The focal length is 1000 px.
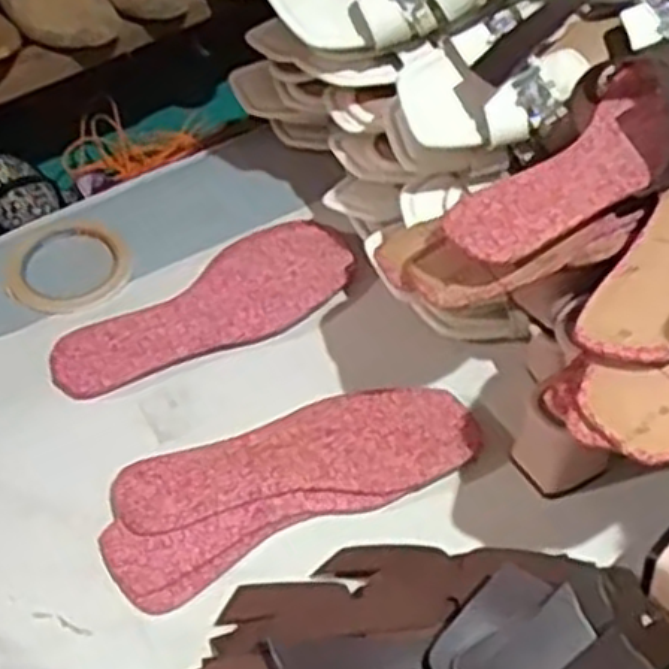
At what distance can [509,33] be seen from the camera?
0.654 metres

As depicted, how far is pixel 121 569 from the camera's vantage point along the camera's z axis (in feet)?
2.040

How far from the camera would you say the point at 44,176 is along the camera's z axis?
1079mm

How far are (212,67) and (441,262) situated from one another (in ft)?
2.409

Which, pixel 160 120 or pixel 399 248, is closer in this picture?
pixel 399 248

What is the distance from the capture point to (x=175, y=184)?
0.902 m

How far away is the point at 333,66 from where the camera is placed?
0.751 m

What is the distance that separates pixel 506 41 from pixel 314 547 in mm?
344

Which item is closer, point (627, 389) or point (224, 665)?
point (627, 389)

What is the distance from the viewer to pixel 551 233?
572mm

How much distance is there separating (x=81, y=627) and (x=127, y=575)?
0.138 ft

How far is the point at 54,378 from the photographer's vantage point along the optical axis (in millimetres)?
731

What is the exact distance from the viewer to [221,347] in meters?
0.751

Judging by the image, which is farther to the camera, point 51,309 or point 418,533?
point 51,309

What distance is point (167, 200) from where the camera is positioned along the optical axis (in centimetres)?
88.9

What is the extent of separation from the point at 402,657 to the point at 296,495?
15.5cm

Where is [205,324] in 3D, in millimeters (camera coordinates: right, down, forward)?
(-98, -7, 752)

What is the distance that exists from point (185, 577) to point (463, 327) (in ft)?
0.919

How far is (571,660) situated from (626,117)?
327 millimetres

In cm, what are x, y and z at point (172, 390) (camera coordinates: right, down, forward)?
(-11.9, 4.1, 73.0)

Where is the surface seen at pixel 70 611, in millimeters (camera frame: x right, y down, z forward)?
(-165, 174, 614)

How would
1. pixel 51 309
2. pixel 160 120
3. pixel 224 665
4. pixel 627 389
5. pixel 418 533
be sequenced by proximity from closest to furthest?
pixel 627 389, pixel 224 665, pixel 418 533, pixel 51 309, pixel 160 120

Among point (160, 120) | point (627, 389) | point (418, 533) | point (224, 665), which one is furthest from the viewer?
point (160, 120)
